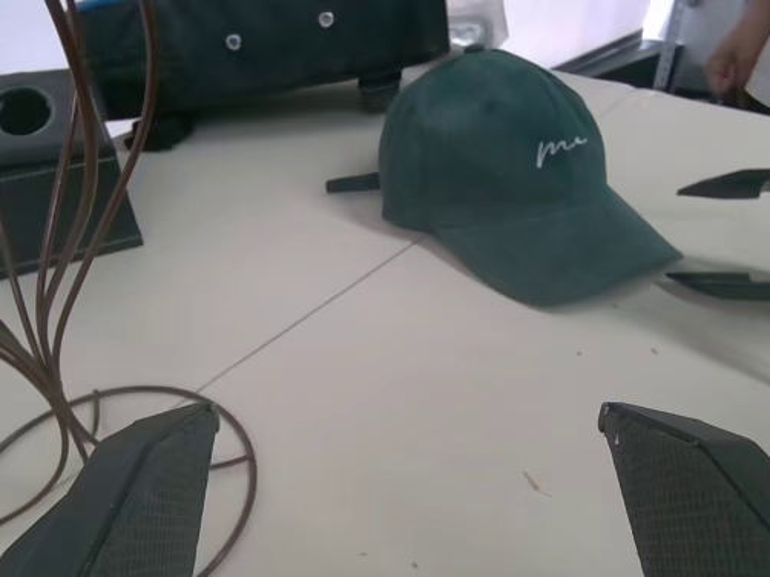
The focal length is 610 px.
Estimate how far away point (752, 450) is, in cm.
7.5
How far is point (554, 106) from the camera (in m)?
0.43
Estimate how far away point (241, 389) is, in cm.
35.3
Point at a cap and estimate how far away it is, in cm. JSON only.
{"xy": [490, 146], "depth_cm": 41.9}
